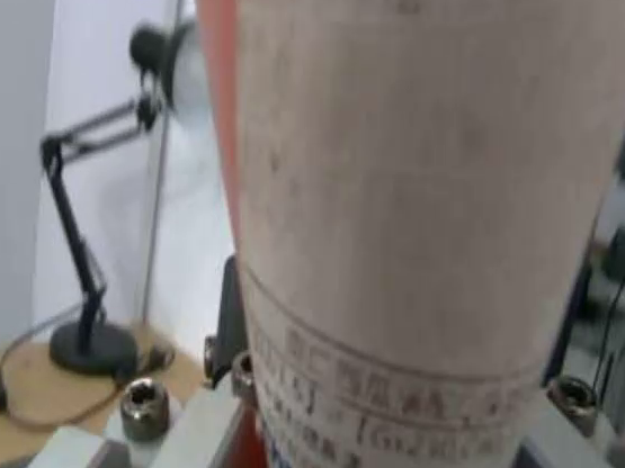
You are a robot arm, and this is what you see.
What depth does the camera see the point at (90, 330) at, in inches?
~34.2 inches
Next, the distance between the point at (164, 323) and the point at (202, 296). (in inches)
~4.6 inches
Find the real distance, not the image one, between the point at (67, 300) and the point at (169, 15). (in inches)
~21.9 inches
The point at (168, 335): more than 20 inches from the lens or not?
yes
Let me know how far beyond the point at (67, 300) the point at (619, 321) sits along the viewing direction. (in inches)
~23.5 inches
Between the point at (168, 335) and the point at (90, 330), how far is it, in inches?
~6.7 inches
